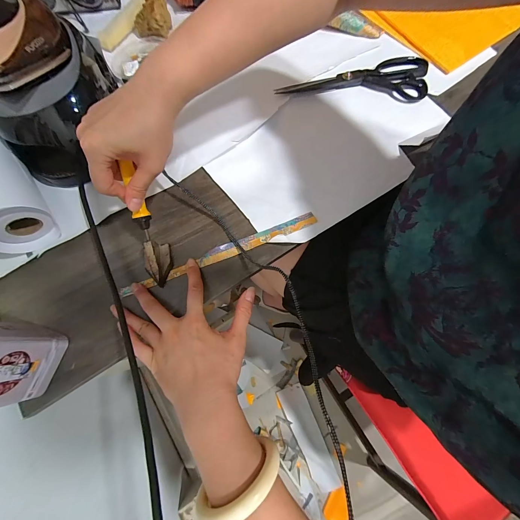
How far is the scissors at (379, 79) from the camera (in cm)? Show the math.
Edge pixels: (275, 90), (427, 89)
Actual size across the line of sight ≈ 24.0 cm
Size in the image = √((427 − 275)² + (90 − 89)²) = 152 px
Focal length ≈ 250 px
Distance from the camera = focal length × actual size / size in the image = 250 × 24.0 / 152 = 39.5 cm
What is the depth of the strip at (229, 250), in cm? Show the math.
Edge pixels: (142, 284), (314, 217)
Actual size across the line of sight ≈ 24.6 cm
Size in the image = √((314 − 142)² + (284 − 217)²) = 185 px
Distance from the camera = focal length × actual size / size in the image = 250 × 24.6 / 185 = 33.2 cm
